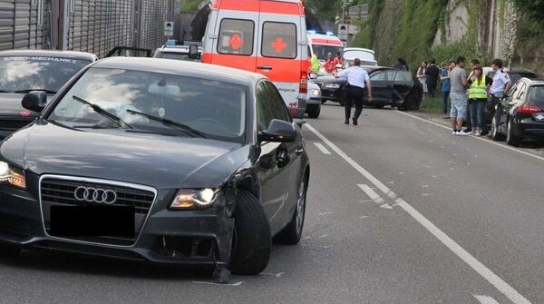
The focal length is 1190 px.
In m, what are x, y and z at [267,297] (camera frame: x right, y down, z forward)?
(-0.03, 0.90, 7.37)

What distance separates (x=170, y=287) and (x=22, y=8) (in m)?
20.3

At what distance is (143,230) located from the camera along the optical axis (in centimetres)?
729

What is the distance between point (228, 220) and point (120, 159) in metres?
0.79

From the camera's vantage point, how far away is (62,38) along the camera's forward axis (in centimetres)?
3146

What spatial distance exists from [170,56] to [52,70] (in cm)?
1350

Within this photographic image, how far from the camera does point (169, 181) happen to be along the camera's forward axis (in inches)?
288

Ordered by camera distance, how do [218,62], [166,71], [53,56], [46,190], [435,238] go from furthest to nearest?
[218,62]
[53,56]
[435,238]
[166,71]
[46,190]

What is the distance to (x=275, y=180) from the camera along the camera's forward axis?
28.7ft

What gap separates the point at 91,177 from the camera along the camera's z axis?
7260 millimetres

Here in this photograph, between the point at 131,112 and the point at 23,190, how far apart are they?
1.38 metres

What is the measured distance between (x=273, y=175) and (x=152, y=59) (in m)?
1.53

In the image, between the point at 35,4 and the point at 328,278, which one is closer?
the point at 328,278

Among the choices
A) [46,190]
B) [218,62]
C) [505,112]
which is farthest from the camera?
[505,112]

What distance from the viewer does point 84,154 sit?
24.6 ft

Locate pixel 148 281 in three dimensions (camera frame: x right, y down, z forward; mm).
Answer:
(-785, 822, 7558)

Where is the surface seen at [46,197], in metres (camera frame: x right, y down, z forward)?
(-1.38, 0.28, 7.29)

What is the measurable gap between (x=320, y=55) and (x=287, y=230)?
129 ft

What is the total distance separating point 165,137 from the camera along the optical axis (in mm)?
8174

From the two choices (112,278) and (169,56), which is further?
(169,56)

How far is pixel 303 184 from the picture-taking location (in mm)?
10225

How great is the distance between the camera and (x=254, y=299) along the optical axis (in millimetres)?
7271

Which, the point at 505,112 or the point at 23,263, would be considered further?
the point at 505,112
